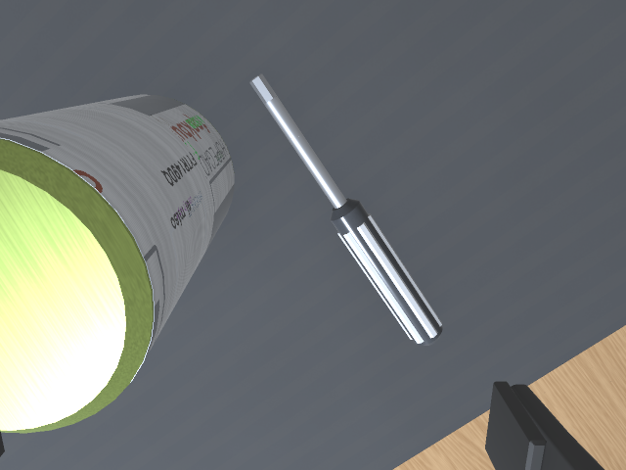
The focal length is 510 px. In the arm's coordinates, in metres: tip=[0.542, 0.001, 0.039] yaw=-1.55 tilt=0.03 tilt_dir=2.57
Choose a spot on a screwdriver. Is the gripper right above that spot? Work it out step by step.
Screwdriver: at (361, 235)
Where the gripper would land: (285, 204)
Error right in the image ≈ 0.032 m
Error up in the image ≈ -0.010 m
Image right, in the arm's axes = (cos(yaw), sin(yaw)) = (cos(-1.55), sin(-1.55)) = (0.021, -1.000)
Image up, in the arm's axes = (-sin(yaw), cos(yaw)) = (1.000, 0.021)
Move = error right * image right + error up * image up = 0.032 * (0.021, -1.000) + (-0.010) * (1.000, 0.021) = (-0.009, -0.032) m
Goal = tip + move = (0.542, 0.001) + (-0.009, -0.032) = (0.533, -0.031) m
Distance to move = sqrt((-0.009)^2 + (-0.032)^2) = 0.033 m
Lined up (within 0.02 m)? 0.033 >= 0.02, so no
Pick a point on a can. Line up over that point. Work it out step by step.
Can: at (98, 247)
Where the gripper would land: (285, 204)
Error right in the image ≈ -0.028 m
Error up in the image ≈ 0.025 m (measured in the arm's xy plane; from this camera angle, the point appears below the landing spot)
Image right, in the arm's axes = (cos(yaw), sin(yaw)) = (cos(-1.55), sin(-1.55)) = (0.021, -1.000)
Image up, in the arm's axes = (-sin(yaw), cos(yaw)) = (1.000, 0.021)
Move = error right * image right + error up * image up = -0.028 * (0.021, -1.000) + 0.025 * (1.000, 0.021) = (0.024, 0.029) m
Goal = tip + move = (0.542, 0.001) + (0.024, 0.029) = (0.566, 0.030) m
Distance to move = sqrt(0.024^2 + 0.029^2) = 0.038 m
Already lined up (within 0.02 m)? 0.038 >= 0.02, so no
